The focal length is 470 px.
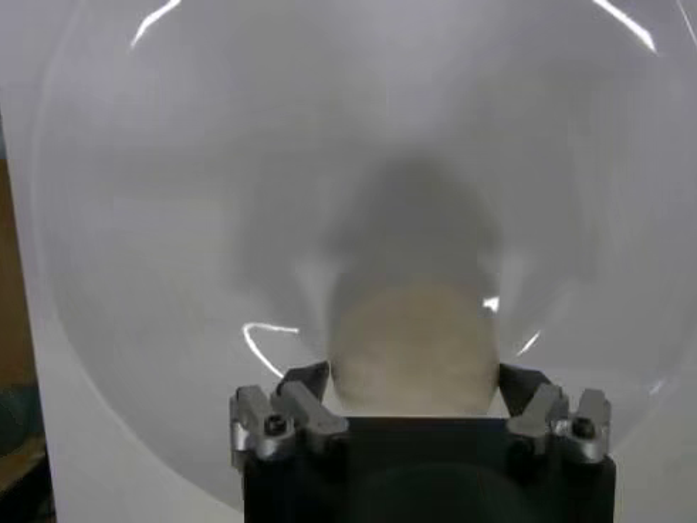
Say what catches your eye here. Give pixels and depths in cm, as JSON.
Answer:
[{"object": "baozi", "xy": [408, 333], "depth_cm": 21.8}, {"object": "plate", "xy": [189, 215], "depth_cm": 23.9}]

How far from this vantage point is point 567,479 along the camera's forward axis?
0.13 metres

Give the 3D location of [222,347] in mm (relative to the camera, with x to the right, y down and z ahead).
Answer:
(-65, 44, 246)

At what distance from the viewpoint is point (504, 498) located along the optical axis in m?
0.12

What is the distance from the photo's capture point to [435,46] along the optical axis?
22.3 centimetres

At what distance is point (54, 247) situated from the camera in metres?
0.23

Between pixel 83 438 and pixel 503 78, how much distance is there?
286 mm

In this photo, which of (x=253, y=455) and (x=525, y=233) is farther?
(x=525, y=233)

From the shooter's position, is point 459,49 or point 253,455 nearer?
point 253,455

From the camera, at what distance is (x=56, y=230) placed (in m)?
0.23

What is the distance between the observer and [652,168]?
22.0cm

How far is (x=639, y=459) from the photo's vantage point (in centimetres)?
24.2

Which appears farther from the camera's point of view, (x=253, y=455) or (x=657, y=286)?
(x=657, y=286)

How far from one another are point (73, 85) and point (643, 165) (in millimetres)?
273

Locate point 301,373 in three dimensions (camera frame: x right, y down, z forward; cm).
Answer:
(-2.0, 4.9, 20.5)

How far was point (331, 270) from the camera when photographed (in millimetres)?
240

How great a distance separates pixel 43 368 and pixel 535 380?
24.7 centimetres

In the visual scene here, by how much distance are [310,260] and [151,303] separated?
3.21 inches
